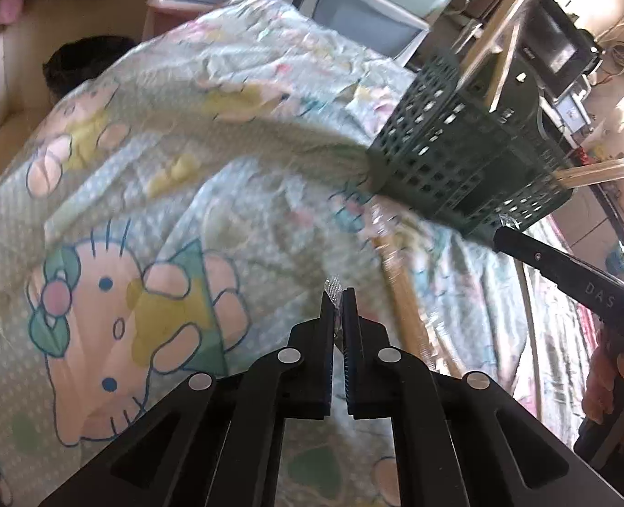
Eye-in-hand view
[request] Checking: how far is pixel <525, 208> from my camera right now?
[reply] Approximately 20.7 centimetres.
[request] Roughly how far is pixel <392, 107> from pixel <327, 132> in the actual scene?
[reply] Looks like 16.4 centimetres.
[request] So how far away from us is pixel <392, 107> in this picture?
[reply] About 32.9 centimetres from the camera.
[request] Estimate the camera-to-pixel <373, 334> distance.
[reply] I'd estimate 9.2 centimetres.
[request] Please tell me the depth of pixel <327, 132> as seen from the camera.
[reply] Around 22.7 centimetres.
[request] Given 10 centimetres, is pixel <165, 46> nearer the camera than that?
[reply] no
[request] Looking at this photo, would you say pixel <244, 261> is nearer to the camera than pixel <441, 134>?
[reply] yes
